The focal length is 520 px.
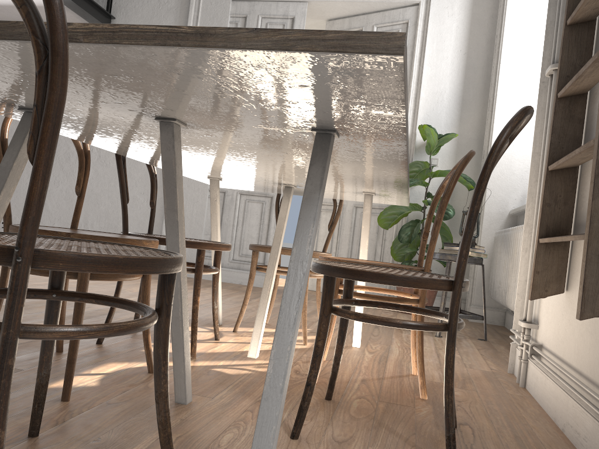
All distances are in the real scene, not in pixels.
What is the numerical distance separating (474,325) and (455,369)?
174cm

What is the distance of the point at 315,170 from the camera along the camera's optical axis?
43.3 inches

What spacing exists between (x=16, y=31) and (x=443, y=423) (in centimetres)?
147

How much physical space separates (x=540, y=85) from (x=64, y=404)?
2350 millimetres

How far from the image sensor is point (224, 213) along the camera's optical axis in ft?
16.9

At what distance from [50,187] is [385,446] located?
5207 mm

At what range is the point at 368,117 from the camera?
97 centimetres

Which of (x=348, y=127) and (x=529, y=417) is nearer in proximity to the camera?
(x=348, y=127)

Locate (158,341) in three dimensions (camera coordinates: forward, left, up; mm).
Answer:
(996, 271, -217)

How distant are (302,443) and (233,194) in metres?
4.00

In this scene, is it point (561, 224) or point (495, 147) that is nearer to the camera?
point (495, 147)

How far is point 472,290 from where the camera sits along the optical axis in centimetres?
428

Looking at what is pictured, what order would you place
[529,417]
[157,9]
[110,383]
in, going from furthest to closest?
[157,9] → [529,417] → [110,383]

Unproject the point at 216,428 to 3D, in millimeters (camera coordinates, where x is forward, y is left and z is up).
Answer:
(1326, 213, -511)

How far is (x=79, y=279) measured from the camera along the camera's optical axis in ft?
4.74

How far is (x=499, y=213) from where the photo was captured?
13.9 feet

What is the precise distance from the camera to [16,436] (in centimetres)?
115

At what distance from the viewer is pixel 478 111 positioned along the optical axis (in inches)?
184

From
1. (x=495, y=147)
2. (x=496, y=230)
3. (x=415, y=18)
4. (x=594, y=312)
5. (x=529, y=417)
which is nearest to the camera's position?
(x=495, y=147)

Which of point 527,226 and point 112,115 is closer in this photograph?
point 112,115

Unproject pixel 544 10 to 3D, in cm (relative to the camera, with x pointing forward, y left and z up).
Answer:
(424, -200, 178)

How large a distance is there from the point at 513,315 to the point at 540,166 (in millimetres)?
1975

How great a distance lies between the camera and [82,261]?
758 millimetres
